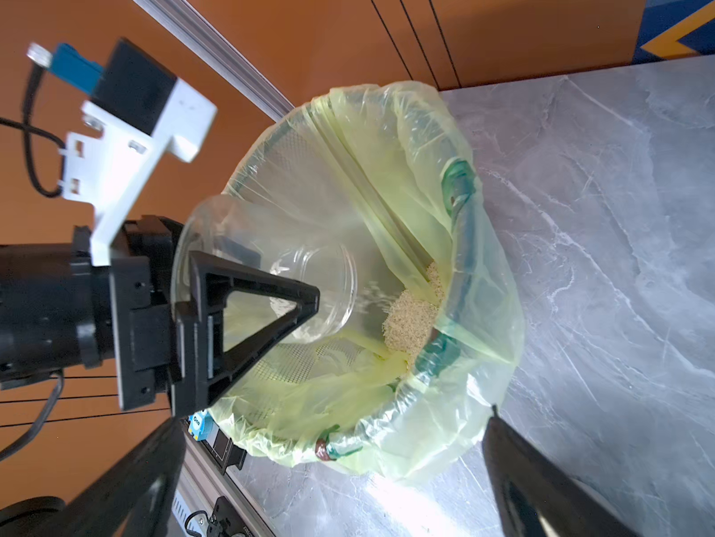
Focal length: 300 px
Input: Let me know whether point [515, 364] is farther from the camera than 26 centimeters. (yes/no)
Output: no
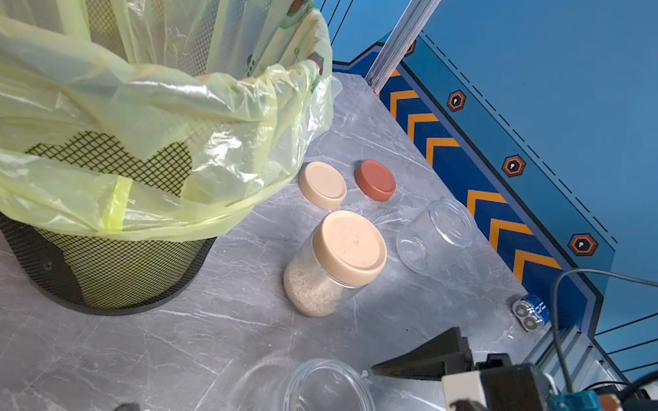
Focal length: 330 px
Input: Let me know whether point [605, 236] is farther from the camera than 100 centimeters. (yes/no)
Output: no
